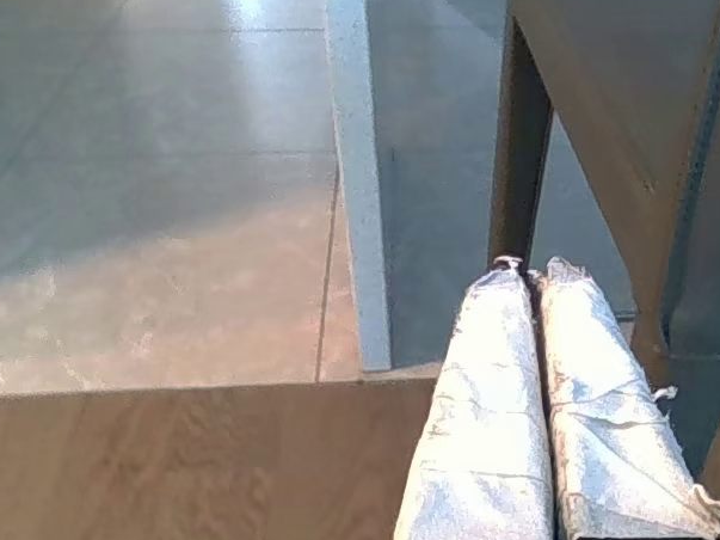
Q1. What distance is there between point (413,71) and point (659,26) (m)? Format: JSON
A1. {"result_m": 1.309}

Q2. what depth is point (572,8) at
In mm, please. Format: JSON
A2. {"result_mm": 475}

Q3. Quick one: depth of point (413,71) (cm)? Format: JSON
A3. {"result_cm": 172.1}

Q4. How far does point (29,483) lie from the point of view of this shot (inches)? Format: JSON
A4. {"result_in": 36.1}

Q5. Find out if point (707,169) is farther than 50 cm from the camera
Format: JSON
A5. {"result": false}

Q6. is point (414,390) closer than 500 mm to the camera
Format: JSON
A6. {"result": false}

